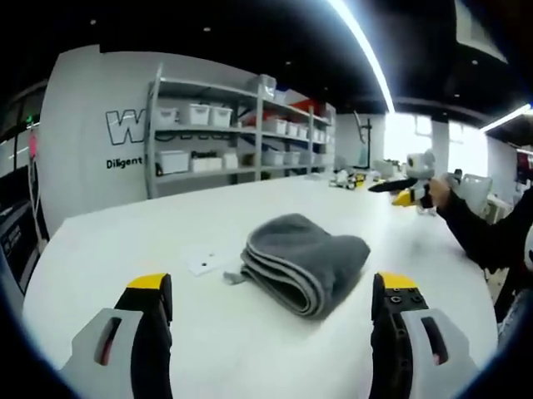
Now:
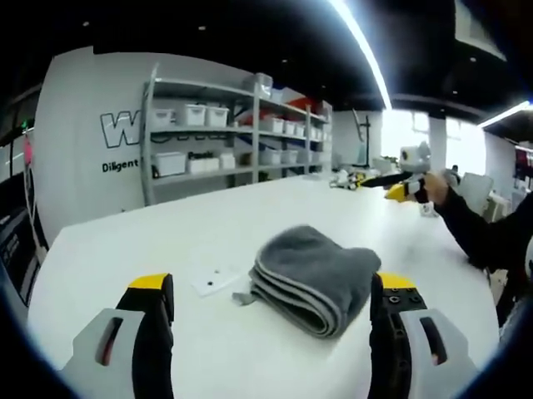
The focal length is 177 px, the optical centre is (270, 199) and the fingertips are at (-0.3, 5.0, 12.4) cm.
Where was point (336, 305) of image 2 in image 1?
[318, 281]
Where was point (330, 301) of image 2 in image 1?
[313, 277]
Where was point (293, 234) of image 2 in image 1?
[284, 221]
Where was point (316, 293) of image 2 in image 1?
[301, 270]
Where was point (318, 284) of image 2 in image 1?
[303, 262]
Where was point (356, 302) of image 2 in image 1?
[341, 284]
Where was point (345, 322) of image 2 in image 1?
[328, 301]
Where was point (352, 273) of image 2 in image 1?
[338, 255]
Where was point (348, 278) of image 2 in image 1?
[333, 259]
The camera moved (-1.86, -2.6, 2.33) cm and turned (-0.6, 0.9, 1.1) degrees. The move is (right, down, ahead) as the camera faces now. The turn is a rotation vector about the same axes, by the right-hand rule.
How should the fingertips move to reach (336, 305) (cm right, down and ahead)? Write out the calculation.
In image 1: (318, 281)
Lens distortion: too large to triangulate
Depth ≈ 16.0 cm
Right of the camera ≈ 7.3 cm
Down from the camera ≈ 11.7 cm
From the fingertips = (right, down, depth) − fingertips = (7.3, 11.7, 16.0) − (-0.3, 5.0, 12.4) = (7.6, 6.7, 3.6) cm
Between the fingers? no
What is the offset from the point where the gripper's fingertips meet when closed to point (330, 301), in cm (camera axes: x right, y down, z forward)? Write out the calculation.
In image 1: (313, 277)
Lens distortion: too large to triangulate
Depth ≈ 16.3 cm
Right of the camera ≈ 6.6 cm
Down from the camera ≈ 11.2 cm
From the fingertips = (right, down, depth) − fingertips = (6.6, 11.2, 16.3) − (-0.3, 5.0, 12.4) = (6.9, 6.2, 3.9) cm
Between the fingers? no
